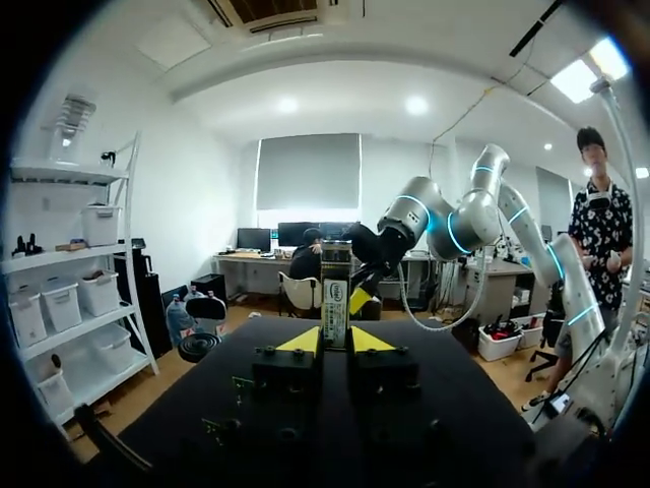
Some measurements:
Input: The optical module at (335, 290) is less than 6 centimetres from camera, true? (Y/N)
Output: N
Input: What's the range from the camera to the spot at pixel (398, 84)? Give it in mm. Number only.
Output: 1660
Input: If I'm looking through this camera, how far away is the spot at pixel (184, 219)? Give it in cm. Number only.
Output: 203.7
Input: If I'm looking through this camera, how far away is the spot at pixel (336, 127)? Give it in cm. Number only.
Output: 278.6
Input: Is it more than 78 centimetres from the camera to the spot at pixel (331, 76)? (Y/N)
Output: Y
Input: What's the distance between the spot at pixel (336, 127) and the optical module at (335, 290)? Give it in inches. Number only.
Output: 127.0
